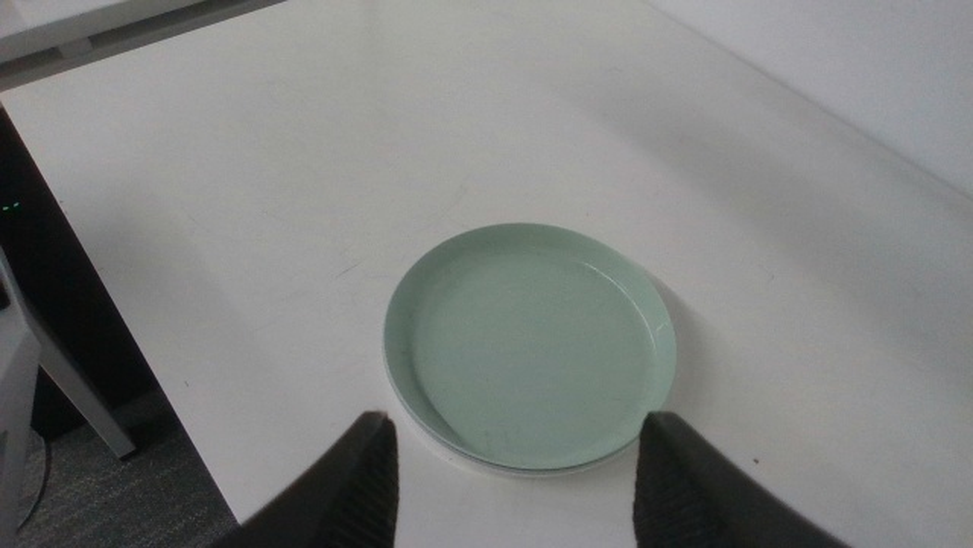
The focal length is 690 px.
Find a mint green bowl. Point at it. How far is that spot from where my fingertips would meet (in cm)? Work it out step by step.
Where the fingertips would meet: at (525, 456), depth ≈ 11.9 cm
Mint green bowl: at (532, 337), depth ≈ 46.4 cm
Ahead = object depth − fingertip depth = 46.4 − 11.9 = 34.5 cm
Right of the fingertips ≈ 2.4 cm
Down from the fingertips ≈ 1.2 cm
Distance = √(ahead² + right² + down²) = √(34.5² + 2.4² + 1.2²) = 34.6 cm
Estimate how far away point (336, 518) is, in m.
0.08
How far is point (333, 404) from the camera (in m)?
0.44
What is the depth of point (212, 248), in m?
0.51
